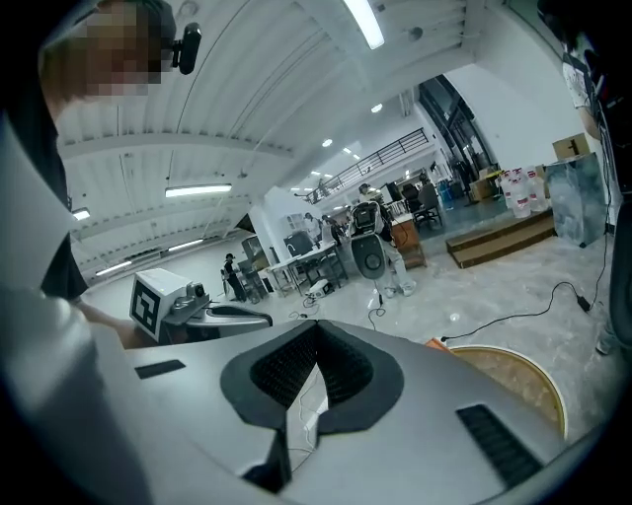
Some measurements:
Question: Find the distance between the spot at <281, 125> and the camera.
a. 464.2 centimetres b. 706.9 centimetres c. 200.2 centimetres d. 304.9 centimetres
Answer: c

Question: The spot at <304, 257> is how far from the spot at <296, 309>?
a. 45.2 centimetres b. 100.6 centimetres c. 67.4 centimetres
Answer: b

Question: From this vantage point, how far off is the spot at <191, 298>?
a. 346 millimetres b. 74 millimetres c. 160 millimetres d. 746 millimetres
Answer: c

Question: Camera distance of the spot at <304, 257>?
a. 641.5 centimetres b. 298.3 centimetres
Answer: b

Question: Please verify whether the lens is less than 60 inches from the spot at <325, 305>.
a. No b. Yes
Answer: a

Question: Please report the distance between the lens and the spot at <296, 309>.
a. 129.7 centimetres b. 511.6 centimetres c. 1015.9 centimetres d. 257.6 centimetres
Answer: d

